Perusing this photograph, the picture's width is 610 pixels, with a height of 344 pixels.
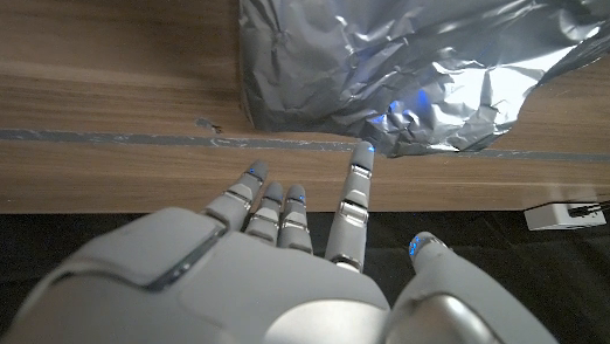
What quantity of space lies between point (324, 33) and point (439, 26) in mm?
63

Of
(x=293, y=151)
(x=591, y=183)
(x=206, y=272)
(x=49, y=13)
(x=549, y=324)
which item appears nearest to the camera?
(x=206, y=272)

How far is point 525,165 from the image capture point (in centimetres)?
34.6

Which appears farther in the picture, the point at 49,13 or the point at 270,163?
the point at 270,163

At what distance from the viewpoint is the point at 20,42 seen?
156mm

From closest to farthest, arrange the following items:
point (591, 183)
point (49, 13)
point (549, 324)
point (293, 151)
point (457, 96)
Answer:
point (49, 13) < point (457, 96) < point (293, 151) < point (591, 183) < point (549, 324)

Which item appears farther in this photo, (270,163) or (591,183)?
(591,183)

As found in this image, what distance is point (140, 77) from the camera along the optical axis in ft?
0.594

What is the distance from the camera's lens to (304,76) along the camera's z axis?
16.6 centimetres

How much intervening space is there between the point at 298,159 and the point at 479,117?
18.1cm

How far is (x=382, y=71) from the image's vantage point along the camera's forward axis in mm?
167

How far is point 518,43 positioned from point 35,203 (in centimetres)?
57.9

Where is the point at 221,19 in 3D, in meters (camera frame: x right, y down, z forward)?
(-0.043, -0.074, 0.145)

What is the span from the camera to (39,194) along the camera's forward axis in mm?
369

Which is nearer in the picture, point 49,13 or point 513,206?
point 49,13

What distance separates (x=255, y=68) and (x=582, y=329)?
81.5cm

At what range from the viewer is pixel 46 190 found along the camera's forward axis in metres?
0.354

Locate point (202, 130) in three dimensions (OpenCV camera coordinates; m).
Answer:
(-0.090, -0.033, 0.239)

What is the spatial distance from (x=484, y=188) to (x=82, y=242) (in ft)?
2.260

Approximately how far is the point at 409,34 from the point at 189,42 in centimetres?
12.4

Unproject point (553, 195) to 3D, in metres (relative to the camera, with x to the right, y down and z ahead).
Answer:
(0.507, 0.045, 0.496)

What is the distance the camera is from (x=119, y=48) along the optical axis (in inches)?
6.33

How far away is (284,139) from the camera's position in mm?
258
